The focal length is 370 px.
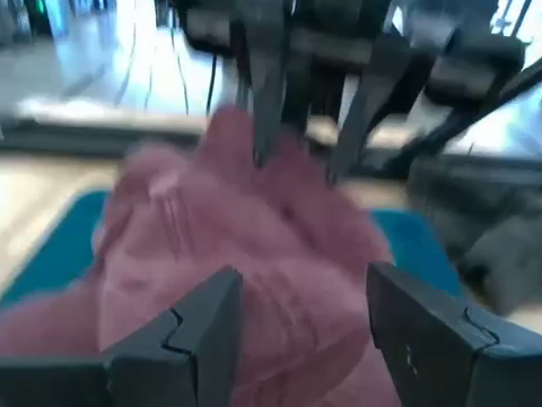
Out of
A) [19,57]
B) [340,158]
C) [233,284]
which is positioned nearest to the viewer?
[233,284]

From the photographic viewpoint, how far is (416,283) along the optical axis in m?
0.09

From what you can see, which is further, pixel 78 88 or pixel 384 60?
pixel 78 88

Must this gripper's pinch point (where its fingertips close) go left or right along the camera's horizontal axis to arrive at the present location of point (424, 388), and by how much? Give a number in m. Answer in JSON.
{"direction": "right", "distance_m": 0.022}

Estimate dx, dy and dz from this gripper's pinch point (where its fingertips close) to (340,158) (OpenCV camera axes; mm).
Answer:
(23, -41, 63)

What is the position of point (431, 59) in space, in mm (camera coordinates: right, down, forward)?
(79, -71, 180)

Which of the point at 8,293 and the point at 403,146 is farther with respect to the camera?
the point at 403,146

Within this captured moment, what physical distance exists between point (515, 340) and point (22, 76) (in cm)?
384.8

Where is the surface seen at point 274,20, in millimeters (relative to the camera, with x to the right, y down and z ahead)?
(2, -90, 180)

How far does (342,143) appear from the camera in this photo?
17.4cm

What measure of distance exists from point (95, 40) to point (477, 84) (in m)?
4.83

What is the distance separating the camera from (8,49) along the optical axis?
357.7cm

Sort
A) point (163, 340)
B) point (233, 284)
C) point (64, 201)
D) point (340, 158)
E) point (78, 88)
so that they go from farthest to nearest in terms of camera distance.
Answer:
point (78, 88)
point (64, 201)
point (340, 158)
point (233, 284)
point (163, 340)

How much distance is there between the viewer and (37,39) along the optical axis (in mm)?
3981

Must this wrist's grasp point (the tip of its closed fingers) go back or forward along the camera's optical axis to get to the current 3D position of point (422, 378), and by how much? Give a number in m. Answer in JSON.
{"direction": "back", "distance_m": 0.035}

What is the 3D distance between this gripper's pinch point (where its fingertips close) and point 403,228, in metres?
0.19

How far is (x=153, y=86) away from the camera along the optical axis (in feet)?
10.20

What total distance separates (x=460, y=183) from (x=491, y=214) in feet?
0.14

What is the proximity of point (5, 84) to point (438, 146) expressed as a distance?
3.47 metres

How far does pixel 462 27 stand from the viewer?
0.17 meters

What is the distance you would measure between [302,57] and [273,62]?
0.03m

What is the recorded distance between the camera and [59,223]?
0.23 m

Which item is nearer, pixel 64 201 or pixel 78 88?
pixel 64 201

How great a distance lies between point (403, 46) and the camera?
0.560 ft

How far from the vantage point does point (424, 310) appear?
0.238ft

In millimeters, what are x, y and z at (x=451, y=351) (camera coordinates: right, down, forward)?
(32, 26, 64)

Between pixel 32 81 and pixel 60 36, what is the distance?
1.49 meters
